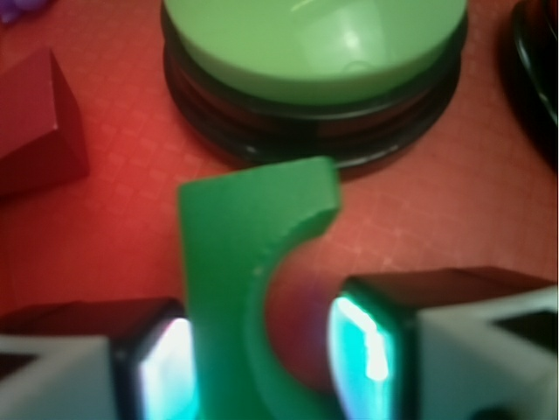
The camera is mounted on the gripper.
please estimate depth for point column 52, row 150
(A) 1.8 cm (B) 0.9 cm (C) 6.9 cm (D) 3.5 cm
C

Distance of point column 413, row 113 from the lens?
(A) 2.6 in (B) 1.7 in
A

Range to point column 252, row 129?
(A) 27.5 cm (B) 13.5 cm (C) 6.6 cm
C

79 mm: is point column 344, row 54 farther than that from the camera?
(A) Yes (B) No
B

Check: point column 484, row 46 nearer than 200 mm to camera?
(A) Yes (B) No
A

